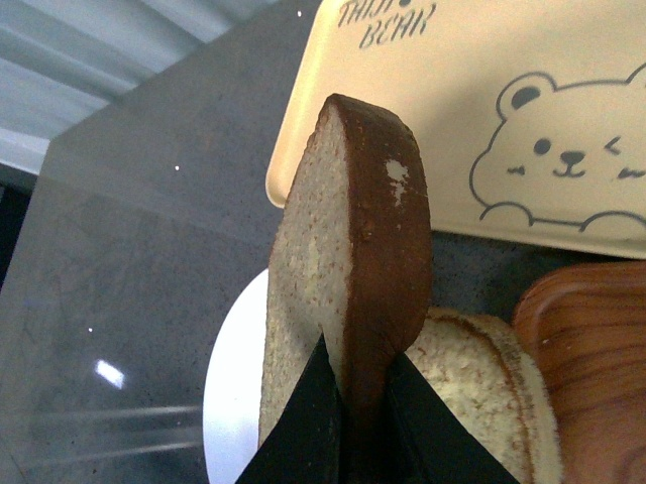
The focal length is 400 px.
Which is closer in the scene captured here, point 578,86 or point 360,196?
point 360,196

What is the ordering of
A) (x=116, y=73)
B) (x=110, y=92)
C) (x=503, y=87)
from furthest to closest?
1. (x=110, y=92)
2. (x=116, y=73)
3. (x=503, y=87)

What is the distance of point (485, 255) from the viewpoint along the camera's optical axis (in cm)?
21.8

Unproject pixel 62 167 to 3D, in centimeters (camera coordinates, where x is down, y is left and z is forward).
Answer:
(-16.9, 55.9, 85.2)

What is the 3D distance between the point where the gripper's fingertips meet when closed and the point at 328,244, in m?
0.026

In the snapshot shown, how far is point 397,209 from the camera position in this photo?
8.3 centimetres

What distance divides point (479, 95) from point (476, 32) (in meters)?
0.049

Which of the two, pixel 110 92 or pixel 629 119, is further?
pixel 110 92

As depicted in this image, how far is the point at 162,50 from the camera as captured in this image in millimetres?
594

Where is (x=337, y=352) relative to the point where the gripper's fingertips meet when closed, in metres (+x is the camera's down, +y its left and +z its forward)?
(-0.002, 0.005, -0.021)

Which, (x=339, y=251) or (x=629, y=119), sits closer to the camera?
(x=339, y=251)

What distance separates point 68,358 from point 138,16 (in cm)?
49.5

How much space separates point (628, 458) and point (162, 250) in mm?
458

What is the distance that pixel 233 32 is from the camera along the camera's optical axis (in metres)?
0.500

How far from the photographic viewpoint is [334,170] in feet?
0.308

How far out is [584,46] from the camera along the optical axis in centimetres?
21.1

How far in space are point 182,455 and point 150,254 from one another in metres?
0.242

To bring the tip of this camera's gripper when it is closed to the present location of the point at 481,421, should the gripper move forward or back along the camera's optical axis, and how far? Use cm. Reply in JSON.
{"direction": "forward", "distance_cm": 4.6}

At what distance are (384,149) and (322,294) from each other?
3.5 cm

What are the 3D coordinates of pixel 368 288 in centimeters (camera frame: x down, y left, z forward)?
(0.8, -0.9, 7.7)

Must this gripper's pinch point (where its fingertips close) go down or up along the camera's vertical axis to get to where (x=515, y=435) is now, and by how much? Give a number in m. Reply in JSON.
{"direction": "down", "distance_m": 0.043}

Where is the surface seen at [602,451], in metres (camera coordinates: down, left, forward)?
(0.084, -0.114, 0.163)

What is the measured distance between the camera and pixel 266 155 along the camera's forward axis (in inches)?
15.12

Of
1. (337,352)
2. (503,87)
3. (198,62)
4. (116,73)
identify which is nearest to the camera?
(337,352)

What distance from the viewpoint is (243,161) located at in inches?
16.11

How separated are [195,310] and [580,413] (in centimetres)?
33.6

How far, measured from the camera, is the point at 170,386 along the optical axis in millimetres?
404
